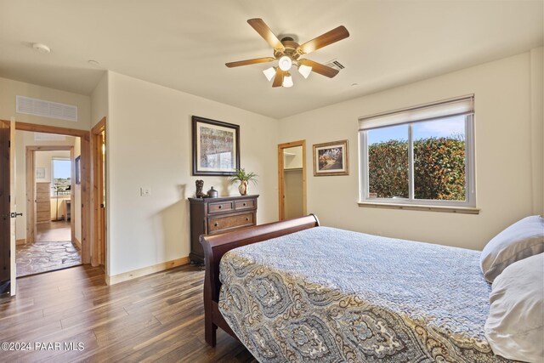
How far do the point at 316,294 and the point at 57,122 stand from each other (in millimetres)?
4244

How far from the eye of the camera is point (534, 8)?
193 cm

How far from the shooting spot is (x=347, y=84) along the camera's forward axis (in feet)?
11.2

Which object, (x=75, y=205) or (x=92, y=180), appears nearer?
(x=92, y=180)

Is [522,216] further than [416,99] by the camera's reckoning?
No

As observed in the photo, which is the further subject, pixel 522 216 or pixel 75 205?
pixel 75 205

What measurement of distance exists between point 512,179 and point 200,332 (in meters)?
3.72

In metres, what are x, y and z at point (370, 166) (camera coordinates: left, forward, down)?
(-1.68, 3.97, -0.26)

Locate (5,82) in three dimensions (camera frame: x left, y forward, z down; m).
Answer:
(3.46, 3.00, -1.29)

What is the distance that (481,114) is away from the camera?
2.88m

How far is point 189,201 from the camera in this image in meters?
3.66

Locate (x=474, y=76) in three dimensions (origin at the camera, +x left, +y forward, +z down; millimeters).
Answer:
(-2551, 2914, -1326)

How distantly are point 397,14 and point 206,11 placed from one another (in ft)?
5.35

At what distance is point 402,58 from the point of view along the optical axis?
8.83ft

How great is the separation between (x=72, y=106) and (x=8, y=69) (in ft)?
2.56

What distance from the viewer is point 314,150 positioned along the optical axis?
461 centimetres

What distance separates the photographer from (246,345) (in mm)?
1516

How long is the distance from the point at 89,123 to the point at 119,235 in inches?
78.7

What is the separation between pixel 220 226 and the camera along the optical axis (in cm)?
358

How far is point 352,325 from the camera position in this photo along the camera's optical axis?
3.53 feet

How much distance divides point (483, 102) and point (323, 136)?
7.50 feet

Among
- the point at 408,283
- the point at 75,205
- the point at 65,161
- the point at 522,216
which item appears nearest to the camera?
the point at 408,283

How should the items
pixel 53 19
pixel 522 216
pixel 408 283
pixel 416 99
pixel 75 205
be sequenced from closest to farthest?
pixel 408 283 → pixel 53 19 → pixel 522 216 → pixel 416 99 → pixel 75 205
